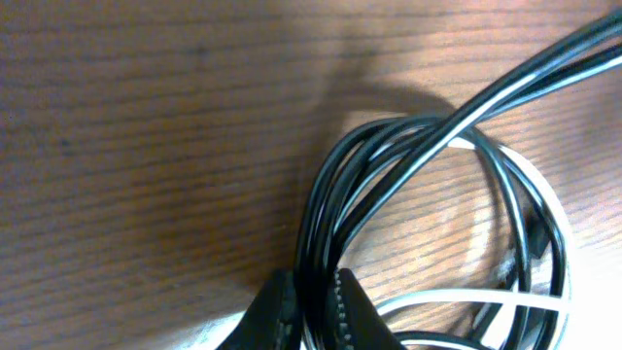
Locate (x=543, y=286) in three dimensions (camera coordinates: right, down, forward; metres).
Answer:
(0.110, 0.053, 0.150)

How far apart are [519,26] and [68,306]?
17.2 cm

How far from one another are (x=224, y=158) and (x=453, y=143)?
80mm

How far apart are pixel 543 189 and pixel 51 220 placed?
17.0cm

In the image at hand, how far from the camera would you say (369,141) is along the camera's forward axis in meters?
0.097

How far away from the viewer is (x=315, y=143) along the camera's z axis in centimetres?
9.6

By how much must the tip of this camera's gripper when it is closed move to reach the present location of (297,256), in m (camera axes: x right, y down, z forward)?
(-0.004, -0.010, -0.001)

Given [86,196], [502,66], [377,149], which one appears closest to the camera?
[86,196]

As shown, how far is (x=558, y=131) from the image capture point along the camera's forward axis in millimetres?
139

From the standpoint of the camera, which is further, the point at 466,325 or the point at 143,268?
the point at 466,325

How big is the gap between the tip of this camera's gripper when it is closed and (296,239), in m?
0.015

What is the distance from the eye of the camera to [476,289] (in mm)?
134

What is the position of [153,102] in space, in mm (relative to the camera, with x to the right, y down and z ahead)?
(-40, -18, 78)

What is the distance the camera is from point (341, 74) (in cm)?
9.6

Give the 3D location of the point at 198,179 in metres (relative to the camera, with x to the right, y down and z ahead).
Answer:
(-0.031, 0.001, 0.085)

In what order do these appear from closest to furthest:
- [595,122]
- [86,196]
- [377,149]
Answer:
[86,196] → [377,149] → [595,122]

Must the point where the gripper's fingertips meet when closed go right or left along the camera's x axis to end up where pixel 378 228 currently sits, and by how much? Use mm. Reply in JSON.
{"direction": "right", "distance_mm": 23}

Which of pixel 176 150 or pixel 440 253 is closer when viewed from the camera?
pixel 176 150

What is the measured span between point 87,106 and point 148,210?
0.093 feet

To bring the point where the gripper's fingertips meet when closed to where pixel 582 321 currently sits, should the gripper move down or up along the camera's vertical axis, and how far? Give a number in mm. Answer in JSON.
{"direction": "down", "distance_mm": 45}

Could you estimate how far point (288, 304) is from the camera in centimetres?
7.8

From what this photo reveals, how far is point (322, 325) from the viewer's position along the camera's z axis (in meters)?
0.092

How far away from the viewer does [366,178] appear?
9.8 cm

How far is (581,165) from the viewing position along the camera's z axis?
0.490 ft

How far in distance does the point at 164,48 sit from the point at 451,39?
92 millimetres
